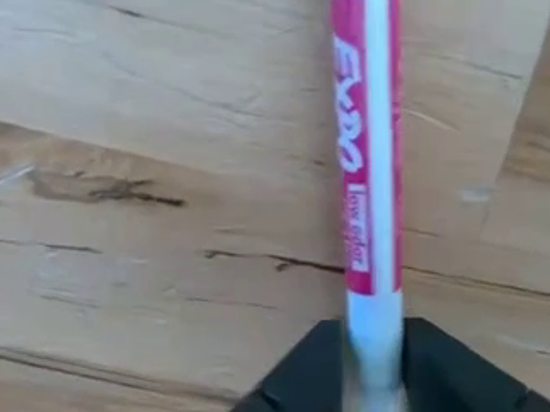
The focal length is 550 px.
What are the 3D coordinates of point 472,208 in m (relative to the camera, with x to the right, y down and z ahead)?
(0.033, 0.000, 0.090)

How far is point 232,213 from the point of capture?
0.312 ft

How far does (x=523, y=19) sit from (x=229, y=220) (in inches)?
2.23

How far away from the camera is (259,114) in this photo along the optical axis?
91 millimetres

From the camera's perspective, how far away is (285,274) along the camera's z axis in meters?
0.10

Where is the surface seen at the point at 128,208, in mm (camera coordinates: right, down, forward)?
(-25, 1, 97)

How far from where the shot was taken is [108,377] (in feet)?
0.34

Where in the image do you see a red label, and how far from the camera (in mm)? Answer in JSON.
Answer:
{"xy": [358, 160], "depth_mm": 80}

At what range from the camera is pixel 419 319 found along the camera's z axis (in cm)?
9.7

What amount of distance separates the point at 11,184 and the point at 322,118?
54mm

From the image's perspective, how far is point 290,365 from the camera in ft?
0.27

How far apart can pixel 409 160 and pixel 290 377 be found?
39mm

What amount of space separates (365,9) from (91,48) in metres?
0.04

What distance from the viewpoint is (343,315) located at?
3.82 inches

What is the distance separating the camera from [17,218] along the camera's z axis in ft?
0.33
